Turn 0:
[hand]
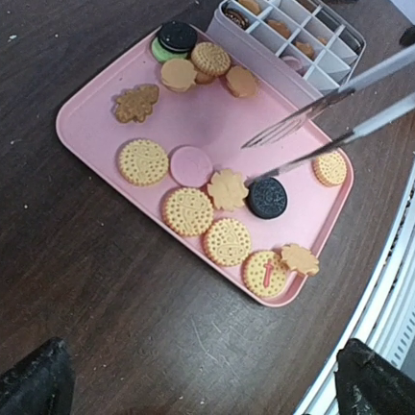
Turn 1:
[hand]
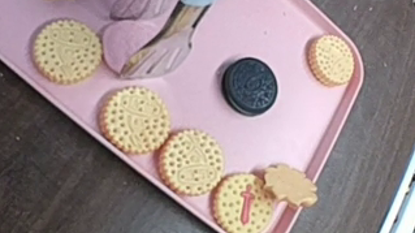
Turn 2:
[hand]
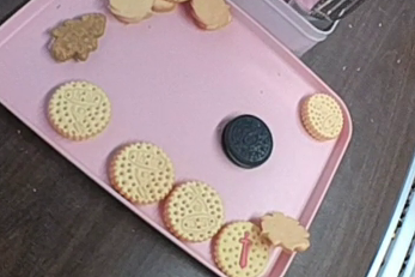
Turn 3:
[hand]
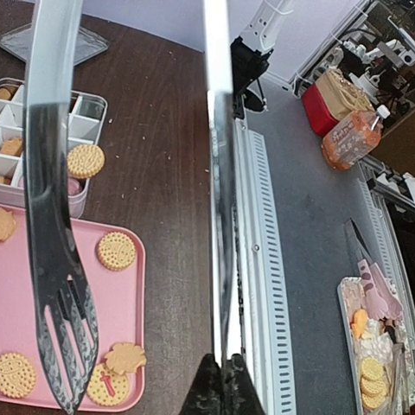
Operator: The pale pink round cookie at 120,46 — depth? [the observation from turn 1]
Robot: Depth: 313 millimeters.
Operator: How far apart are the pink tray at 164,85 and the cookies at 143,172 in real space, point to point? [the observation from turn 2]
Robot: Somewhere around 81 millimeters.
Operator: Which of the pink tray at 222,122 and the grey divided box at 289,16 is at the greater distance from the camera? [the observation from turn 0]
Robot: The farther one is the grey divided box.
